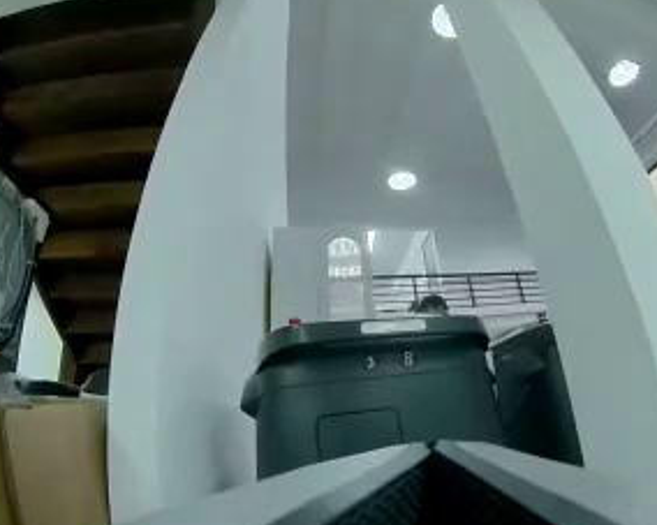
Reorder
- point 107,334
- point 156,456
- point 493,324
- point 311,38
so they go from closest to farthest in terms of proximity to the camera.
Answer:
point 156,456
point 107,334
point 311,38
point 493,324

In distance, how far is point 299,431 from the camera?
2.020 ft

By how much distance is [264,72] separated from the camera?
1.651 metres

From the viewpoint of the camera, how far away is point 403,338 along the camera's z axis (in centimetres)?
66.0

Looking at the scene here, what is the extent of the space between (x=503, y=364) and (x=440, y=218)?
5.559 m

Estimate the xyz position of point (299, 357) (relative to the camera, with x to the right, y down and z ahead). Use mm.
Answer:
(-59, 182, 671)

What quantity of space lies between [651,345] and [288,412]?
0.637 meters

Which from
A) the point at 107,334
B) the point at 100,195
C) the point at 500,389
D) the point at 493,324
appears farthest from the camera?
the point at 493,324

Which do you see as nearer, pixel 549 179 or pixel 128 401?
pixel 128 401

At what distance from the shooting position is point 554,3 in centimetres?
111.8

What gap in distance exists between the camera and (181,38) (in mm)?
1403

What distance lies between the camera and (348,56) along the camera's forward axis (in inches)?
164.71

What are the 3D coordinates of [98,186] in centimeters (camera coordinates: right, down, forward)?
(-122.3, -39.8, 176.4)

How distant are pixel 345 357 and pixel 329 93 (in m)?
4.721

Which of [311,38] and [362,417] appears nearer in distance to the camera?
[362,417]

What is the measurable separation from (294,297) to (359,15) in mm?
3703

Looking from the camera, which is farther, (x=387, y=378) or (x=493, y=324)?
(x=493, y=324)

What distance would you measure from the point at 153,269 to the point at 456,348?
62.1 centimetres

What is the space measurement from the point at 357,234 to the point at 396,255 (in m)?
4.012

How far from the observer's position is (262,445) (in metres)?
0.649

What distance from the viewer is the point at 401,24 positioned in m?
3.735

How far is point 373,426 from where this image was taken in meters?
0.608

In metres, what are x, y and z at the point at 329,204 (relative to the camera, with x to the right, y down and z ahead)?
(0.005, -1.022, 6.211)
